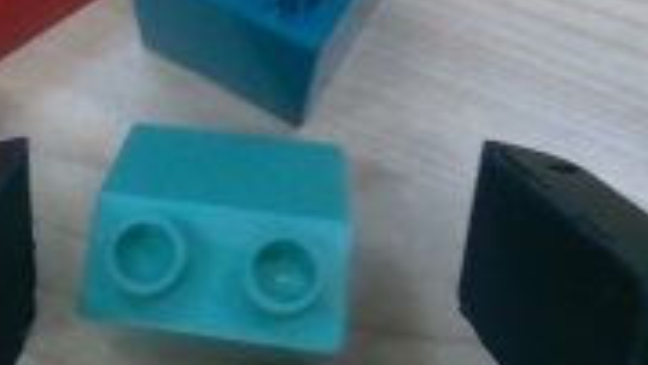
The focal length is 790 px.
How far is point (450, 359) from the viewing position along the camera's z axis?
12.3 cm

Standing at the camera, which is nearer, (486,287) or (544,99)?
(486,287)

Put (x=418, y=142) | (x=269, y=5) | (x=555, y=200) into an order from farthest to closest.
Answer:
(x=418, y=142) > (x=269, y=5) > (x=555, y=200)

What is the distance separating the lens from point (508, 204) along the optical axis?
9.1 cm

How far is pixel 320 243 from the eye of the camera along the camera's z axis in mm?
99

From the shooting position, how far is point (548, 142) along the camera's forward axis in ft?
0.445

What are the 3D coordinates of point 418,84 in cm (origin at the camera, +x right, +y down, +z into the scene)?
(1.5, -1.6, 13.6)

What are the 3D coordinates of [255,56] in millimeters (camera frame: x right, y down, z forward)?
(-10, -19, 115)

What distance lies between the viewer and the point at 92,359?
0.117 m

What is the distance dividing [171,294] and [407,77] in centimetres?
6.0

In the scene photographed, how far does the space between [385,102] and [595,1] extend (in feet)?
0.135

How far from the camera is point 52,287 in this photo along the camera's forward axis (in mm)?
119

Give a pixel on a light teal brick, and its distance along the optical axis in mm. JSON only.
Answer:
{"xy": [219, 240], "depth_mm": 98}

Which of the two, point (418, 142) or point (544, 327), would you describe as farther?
point (418, 142)

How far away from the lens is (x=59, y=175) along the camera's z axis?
0.409ft

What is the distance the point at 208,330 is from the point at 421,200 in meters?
0.047

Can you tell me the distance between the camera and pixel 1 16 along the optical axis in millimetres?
121
